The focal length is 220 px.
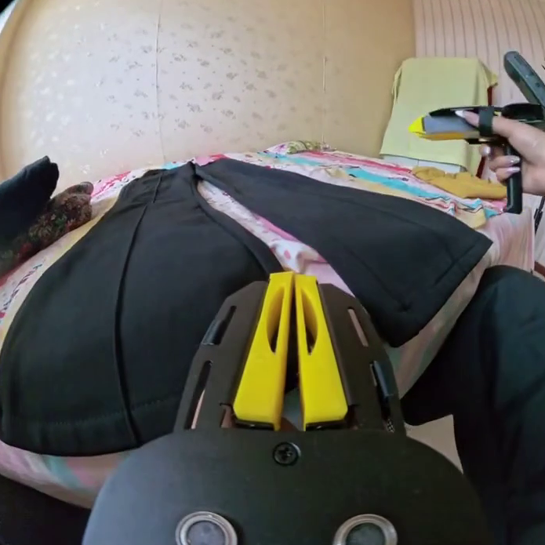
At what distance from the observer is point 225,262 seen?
0.202 m

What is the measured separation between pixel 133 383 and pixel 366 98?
96.03 inches

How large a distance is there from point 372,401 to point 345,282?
13.8 centimetres

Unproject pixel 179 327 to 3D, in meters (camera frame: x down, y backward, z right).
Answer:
(0.038, -0.150, -0.067)

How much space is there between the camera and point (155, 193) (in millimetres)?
568

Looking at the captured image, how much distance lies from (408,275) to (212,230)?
0.759 feet

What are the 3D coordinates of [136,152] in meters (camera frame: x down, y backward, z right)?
(-0.853, -1.308, -0.983)

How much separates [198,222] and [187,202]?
0.536 feet

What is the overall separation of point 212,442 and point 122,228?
376mm

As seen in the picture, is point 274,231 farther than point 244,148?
No

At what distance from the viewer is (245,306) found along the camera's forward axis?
10.1 cm

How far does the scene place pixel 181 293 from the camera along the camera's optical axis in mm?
172

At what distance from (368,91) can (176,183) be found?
2056 mm

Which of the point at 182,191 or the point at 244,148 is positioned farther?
the point at 244,148

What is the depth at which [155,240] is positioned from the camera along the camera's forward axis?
253mm

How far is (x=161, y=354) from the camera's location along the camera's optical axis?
13.4 centimetres

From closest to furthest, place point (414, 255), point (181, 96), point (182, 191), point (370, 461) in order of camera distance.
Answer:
1. point (370, 461)
2. point (414, 255)
3. point (182, 191)
4. point (181, 96)

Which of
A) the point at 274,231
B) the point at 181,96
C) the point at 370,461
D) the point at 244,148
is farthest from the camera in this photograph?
the point at 244,148

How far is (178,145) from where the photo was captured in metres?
1.399

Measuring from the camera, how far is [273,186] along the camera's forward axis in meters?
0.493

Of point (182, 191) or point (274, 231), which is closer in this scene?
point (274, 231)

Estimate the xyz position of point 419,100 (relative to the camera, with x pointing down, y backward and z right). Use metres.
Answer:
(-1.637, -1.411, 1.305)

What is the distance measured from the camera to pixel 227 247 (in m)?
0.222
